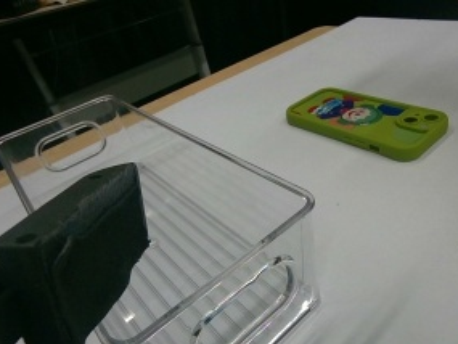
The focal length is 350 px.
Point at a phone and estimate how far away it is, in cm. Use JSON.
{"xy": [391, 127], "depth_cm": 31.5}
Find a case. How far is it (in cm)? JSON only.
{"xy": [220, 293], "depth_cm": 13.1}
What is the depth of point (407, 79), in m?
0.421
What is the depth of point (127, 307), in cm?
21.3
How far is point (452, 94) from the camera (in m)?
0.374
